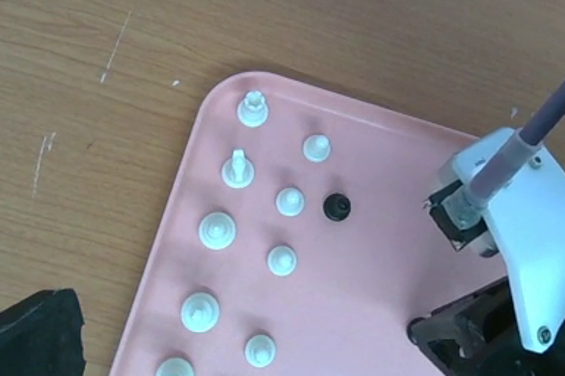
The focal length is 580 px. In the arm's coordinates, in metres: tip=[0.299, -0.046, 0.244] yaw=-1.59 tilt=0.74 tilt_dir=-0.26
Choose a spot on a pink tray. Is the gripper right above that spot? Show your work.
Pink tray: at (376, 269)
Going straight down, the gripper lands at: (255, 298)
Error right in the picture ~ 0.067 m
Error up in the picture ~ 0.015 m
Picture right, in the arm's axes = (cos(yaw), sin(yaw)) = (cos(-1.59), sin(-1.59)) = (-0.019, -1.000)
Picture up, in the arm's axes = (-sin(yaw), cos(yaw)) = (1.000, -0.019)
Move = error right * picture right + error up * picture up = 0.067 * (-0.019, -1.000) + 0.015 * (1.000, -0.019) = (0.014, -0.067) m
Goal = tip + move = (0.299, -0.046) + (0.014, -0.067) = (0.313, -0.113) m
Distance to move = sqrt(0.014**2 + (-0.067)**2) = 0.068 m
Lined up (within 0.02 m)? 0.068 >= 0.02, so no
